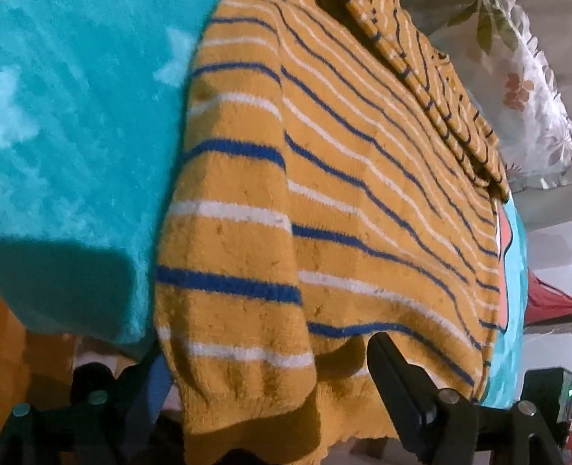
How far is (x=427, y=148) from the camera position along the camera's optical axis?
0.234 meters

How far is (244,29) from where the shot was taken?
4.73 inches

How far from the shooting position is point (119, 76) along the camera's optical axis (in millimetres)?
106

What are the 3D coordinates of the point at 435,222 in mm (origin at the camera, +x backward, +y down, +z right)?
(-214, -10, 119)

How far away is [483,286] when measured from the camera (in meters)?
0.269

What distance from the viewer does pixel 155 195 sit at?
106 mm

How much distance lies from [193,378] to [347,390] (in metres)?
0.076

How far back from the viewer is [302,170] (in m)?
0.132

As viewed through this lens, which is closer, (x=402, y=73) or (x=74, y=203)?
(x=74, y=203)

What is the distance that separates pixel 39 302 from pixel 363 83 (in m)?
0.225

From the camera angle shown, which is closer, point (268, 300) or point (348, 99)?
point (268, 300)

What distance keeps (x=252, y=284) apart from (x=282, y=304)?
1.1 cm

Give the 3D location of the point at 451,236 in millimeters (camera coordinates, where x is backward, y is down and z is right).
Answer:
(-234, 1, 147)

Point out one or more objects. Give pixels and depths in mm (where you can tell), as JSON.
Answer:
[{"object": "striped sweater", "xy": [327, 203], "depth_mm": 136}, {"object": "teal blanket", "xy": [15, 126]}]

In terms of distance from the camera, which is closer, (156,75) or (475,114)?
(156,75)

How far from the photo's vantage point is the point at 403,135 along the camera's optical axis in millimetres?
207

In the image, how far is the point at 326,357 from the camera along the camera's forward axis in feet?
0.393
